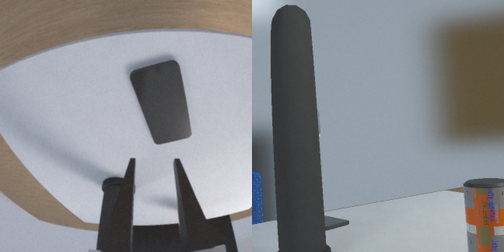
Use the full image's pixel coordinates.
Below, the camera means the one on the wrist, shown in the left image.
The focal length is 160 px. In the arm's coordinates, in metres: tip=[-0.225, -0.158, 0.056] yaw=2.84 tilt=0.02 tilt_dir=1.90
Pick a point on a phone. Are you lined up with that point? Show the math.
Phone: pixel (163, 101)
Going straight down, the gripper lands at: (150, 98)
Gap right in the image: about 0.018 m
Gap up in the image: about -0.004 m
Image right, in the arm's axes = (cos(yaw), sin(yaw)) = (cos(2.84), sin(2.84)) = (-0.955, 0.297)
Image up, in the arm's axes = (-sin(yaw), cos(yaw)) = (-0.297, -0.955)
Move = gap right * image right + gap up * image up = 0.018 * (-0.955, 0.297) + (-0.004) * (-0.297, -0.955) = (-0.016, 0.009) m
Target = tip + move = (-0.225, -0.158) + (-0.016, 0.009) = (-0.241, -0.149) m
Distance to move = sqrt((-0.016)^2 + 0.009^2) = 0.018 m
Lined up (within 0.02 m)? 0.018 < 0.02, so yes
